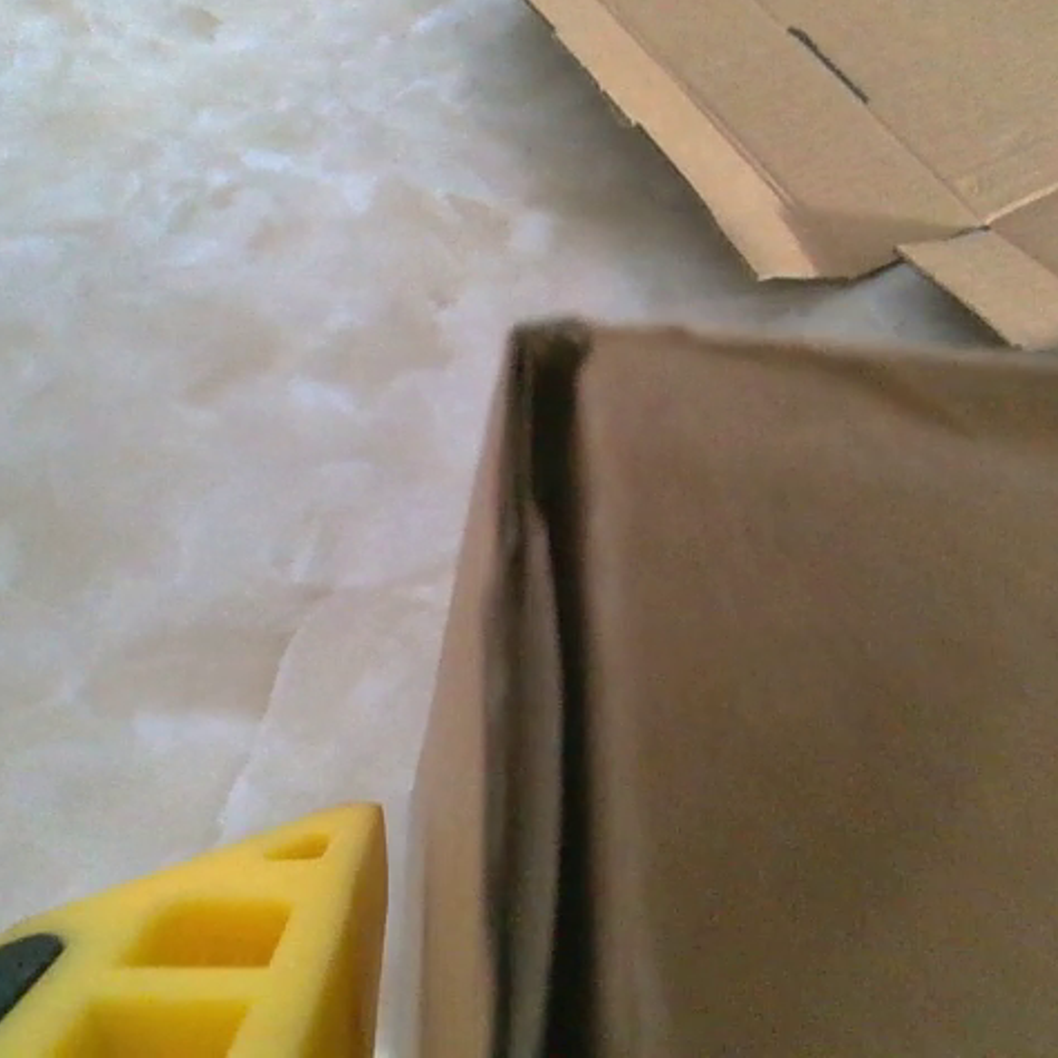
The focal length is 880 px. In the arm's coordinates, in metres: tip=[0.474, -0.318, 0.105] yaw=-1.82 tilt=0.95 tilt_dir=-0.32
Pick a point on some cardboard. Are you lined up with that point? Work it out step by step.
Cardboard: at (806, 766)
Where the gripper would land, going straight down: (427, 916)
Error right in the image ≈ 0.079 m
Error up in the image ≈ 0.029 m
Image right, in the arm's axes = (cos(yaw), sin(yaw)) = (cos(-1.82), sin(-1.82)) = (-0.247, -0.969)
Image up, in the arm's axes = (-sin(yaw), cos(yaw)) = (0.969, -0.247)
Move = error right × image right + error up × image up = 0.079 × (-0.247, -0.969) + 0.029 × (0.969, -0.247) = (0.009, -0.084) m
New position = tip + move = (0.474, -0.318) + (0.009, -0.084) = (0.483, -0.402) m
Distance to move = √(0.009² + (-0.084)²) = 0.084 m
Lined up (within 0.02 m)? 0.084 ≥ 0.02, so no
